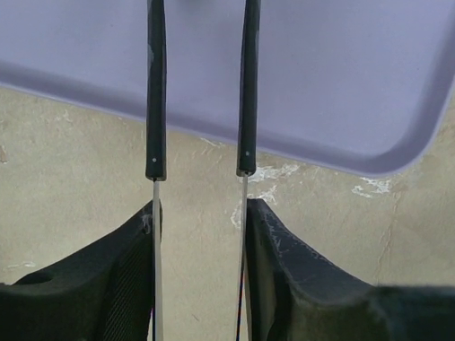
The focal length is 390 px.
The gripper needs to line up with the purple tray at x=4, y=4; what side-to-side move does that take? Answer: 9.9cm left or so.
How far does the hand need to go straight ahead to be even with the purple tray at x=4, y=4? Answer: That'd be 8.8cm.
